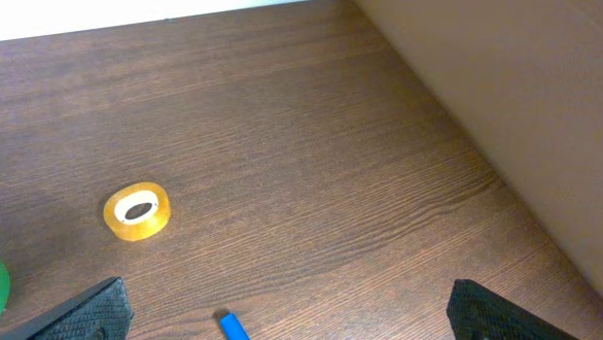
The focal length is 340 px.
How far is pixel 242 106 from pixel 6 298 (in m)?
0.30

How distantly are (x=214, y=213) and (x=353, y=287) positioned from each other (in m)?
0.16

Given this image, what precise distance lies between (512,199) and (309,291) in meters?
0.30

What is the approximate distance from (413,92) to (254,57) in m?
0.24

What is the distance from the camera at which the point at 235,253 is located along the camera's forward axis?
0.33m

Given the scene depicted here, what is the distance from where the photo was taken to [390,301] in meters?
0.33

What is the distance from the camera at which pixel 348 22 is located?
0.57 m

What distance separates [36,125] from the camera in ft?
1.17

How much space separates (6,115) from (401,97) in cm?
49.6

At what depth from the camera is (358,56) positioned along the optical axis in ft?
1.73

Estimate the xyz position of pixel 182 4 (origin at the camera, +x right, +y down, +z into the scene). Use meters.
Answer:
(-0.175, -0.243, 0.484)

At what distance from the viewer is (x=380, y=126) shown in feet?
1.50

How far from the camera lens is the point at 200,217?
1.112 ft

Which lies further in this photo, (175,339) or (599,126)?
(599,126)

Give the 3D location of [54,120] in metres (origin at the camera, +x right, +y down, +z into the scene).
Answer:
(-0.278, -0.056, 0.363)

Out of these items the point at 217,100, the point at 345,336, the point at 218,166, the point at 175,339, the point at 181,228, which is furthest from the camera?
the point at 217,100

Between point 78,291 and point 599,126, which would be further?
point 599,126

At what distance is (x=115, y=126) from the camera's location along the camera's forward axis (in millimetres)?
375

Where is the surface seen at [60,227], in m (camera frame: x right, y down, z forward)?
(-0.229, 0.054, 0.306)

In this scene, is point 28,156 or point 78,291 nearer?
point 78,291

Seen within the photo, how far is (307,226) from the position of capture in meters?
0.36

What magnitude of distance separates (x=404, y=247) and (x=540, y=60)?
25.7 centimetres

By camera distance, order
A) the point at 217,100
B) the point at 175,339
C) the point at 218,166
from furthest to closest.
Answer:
the point at 217,100, the point at 218,166, the point at 175,339
